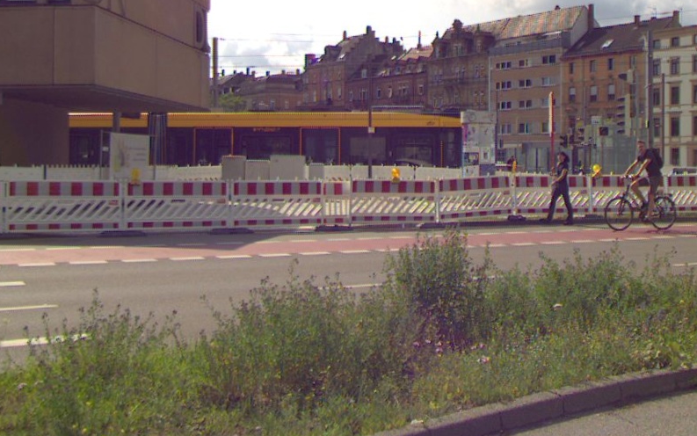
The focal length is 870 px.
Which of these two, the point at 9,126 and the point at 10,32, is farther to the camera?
the point at 9,126

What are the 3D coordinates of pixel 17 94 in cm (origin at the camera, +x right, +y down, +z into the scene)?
(-908, -328, 2368)

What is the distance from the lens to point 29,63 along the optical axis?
65.9 feet

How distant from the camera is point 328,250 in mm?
12965

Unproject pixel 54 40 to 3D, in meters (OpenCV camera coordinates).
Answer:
(-6.80, -3.95, 19.90)

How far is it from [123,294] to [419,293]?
3.56 m

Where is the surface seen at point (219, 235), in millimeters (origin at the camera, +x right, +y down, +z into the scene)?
(-2195, 267, 14763)

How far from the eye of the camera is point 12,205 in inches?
790

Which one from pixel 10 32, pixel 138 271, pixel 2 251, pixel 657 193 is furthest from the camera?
pixel 10 32

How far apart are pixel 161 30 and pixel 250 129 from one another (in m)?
10.6

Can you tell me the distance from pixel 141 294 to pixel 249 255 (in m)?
3.21

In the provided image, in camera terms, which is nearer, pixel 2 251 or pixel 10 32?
pixel 2 251

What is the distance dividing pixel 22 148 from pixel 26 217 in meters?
8.58

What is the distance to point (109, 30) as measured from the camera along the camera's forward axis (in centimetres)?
2100

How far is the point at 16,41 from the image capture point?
65.8ft

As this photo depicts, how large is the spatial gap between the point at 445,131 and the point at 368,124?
19.7 feet

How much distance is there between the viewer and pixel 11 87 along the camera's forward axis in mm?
22155

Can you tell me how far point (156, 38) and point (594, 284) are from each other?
19.0 m

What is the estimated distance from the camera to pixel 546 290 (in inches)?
285

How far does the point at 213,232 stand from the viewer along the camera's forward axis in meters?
15.4

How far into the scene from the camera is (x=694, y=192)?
24294mm

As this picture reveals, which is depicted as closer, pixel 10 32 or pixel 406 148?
pixel 10 32

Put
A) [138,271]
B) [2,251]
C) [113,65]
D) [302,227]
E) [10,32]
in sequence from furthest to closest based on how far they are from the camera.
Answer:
1. [113,65]
2. [10,32]
3. [302,227]
4. [2,251]
5. [138,271]
